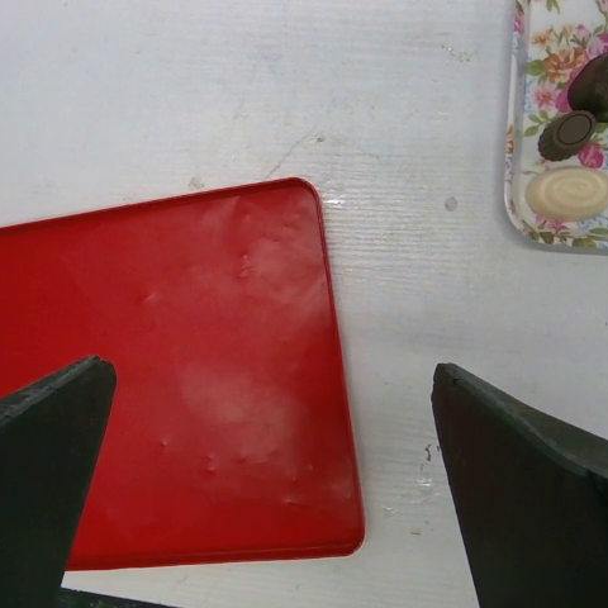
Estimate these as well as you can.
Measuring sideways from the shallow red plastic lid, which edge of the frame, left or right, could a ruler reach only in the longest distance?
right
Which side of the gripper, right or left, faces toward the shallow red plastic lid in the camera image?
left
